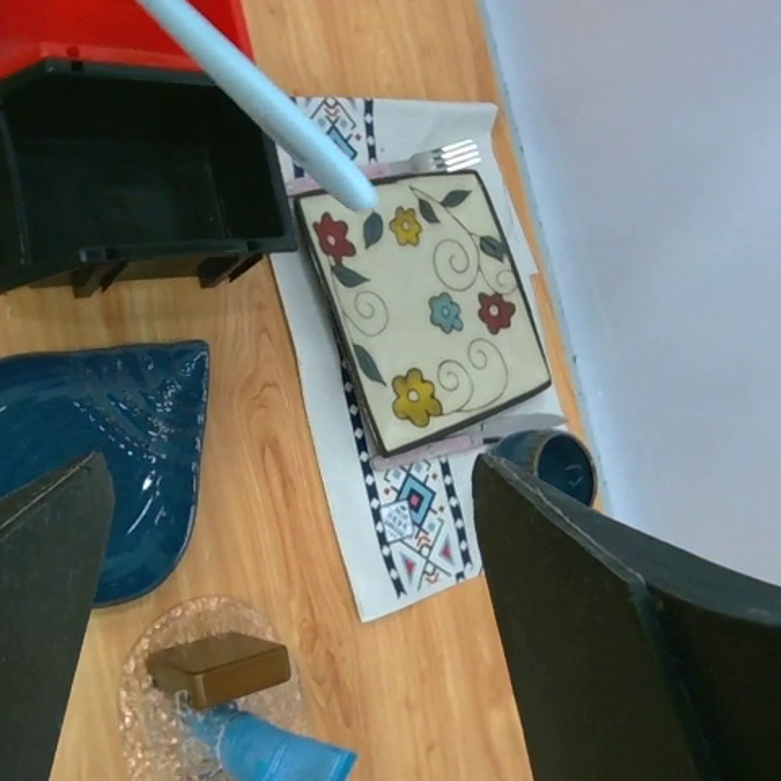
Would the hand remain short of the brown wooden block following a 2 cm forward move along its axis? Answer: yes
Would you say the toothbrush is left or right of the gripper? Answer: left
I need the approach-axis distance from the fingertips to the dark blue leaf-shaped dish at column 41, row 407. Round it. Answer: approx. 17 cm
